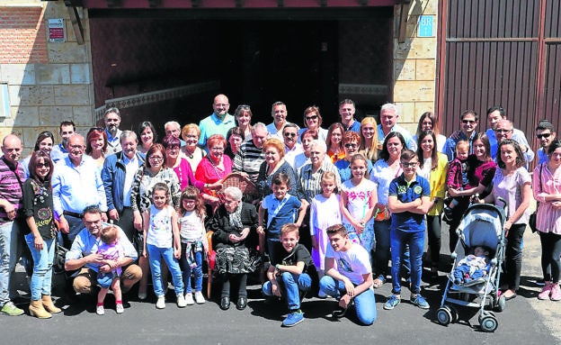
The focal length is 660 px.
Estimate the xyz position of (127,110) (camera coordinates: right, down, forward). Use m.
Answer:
(-3.04, -1.23, 13.05)

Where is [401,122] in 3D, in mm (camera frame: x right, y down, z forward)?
(1984, -811, 10812)

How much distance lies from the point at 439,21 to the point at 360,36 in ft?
14.5

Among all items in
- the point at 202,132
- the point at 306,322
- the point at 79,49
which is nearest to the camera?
the point at 306,322

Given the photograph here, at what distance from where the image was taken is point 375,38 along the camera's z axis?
1463 cm

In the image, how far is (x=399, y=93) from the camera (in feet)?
35.1

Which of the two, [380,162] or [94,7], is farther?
[94,7]

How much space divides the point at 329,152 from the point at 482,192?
1812 millimetres

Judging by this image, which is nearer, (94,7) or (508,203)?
(508,203)

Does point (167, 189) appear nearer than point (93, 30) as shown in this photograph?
Yes

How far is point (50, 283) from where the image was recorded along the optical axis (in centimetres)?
706

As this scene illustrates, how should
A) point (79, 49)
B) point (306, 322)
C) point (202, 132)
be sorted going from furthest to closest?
1. point (79, 49)
2. point (202, 132)
3. point (306, 322)

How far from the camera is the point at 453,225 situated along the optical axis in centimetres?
789

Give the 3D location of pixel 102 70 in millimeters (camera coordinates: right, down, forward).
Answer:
(-3210, -1827, 11852)

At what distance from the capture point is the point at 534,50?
1068cm

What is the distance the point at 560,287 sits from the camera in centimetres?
734

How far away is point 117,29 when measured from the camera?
40.5ft

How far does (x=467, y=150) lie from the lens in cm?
758

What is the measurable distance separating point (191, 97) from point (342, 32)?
3.96m

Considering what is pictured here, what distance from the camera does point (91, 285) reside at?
7.05 metres

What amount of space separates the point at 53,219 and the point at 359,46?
9.51 meters

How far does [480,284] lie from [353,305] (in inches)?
51.5

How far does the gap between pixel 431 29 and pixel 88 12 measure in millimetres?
5622
